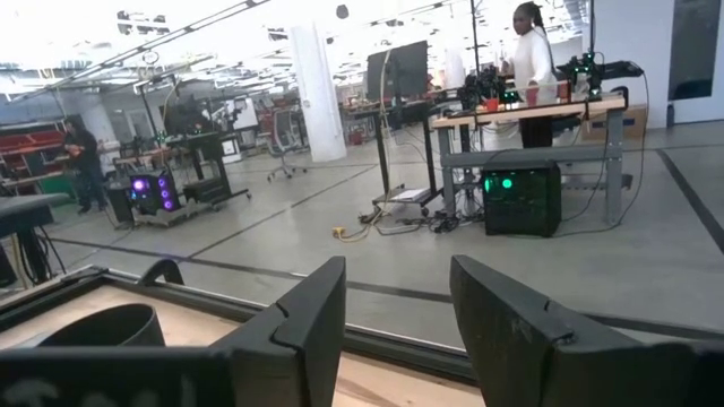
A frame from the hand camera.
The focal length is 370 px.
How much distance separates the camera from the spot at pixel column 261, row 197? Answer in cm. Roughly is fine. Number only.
491
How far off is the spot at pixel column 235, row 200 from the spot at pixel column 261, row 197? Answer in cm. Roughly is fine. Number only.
37
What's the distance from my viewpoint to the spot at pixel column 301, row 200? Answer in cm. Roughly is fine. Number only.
444
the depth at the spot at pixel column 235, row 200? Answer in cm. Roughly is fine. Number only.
495
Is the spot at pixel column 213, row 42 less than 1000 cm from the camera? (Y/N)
Y.
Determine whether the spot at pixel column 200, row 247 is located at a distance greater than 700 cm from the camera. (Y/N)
N.
